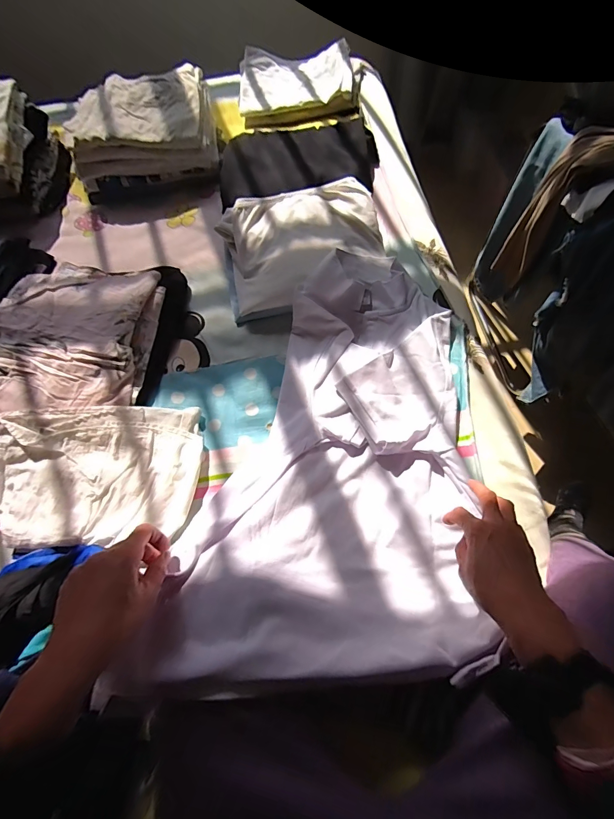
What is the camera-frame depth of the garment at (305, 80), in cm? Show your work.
Edge pixels: (240, 84), (356, 84)
Real span across the line of sight ≈ 29.5 cm
Span in pixels = 356 - 240 = 116 px
Focal length ≈ 370 px
Distance = focal length · real span / span in pixels = 370 · 29.5 / 116 = 94.1 cm
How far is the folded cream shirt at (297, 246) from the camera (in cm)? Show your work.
Edge pixels: (229, 266), (381, 234)
Real span across the line of sight ≈ 30.2 cm
Span in pixels = √((381 - 229)² + (266 - 234)²) = 155 px
Distance = focal length · real span / span in pixels = 370 · 30.2 / 155 = 72.1 cm
